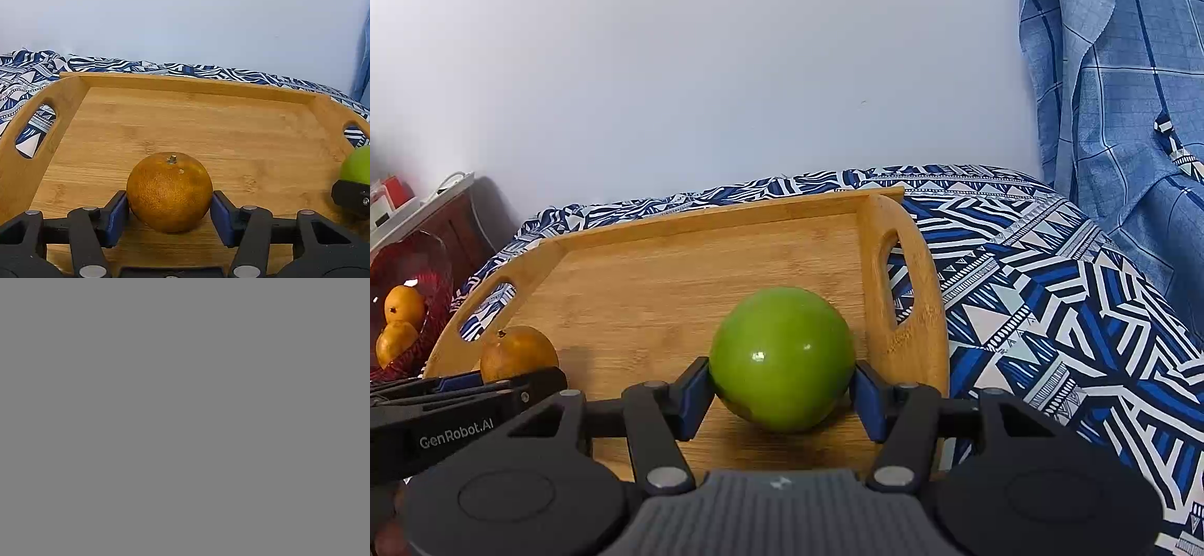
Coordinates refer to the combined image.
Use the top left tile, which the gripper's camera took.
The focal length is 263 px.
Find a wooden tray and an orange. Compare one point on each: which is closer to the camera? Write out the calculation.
Wooden tray: pixel (201, 125), depth ≈ 26.9 cm
Orange: pixel (170, 192), depth ≈ 13.3 cm
Compare the depths: 13.3 < 26.9
Closer: orange
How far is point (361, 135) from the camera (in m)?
0.317
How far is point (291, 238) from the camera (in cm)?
9.1
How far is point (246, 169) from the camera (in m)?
0.218
